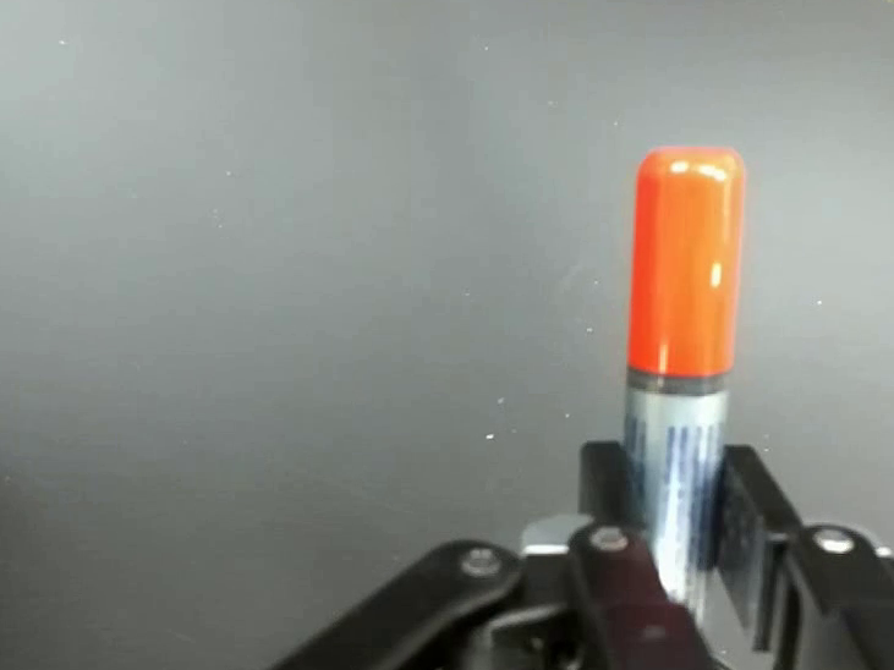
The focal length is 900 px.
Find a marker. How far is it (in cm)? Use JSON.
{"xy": [690, 175], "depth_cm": 14.7}
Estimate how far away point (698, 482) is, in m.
0.159
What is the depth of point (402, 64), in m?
0.328
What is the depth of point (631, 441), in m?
0.161
